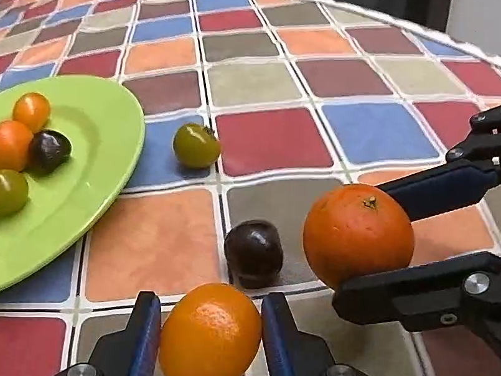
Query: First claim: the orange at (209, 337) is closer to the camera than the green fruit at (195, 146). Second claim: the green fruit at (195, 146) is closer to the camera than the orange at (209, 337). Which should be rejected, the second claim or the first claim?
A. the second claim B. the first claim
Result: A.
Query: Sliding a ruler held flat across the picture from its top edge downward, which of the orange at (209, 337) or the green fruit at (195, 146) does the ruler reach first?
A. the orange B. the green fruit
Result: B.
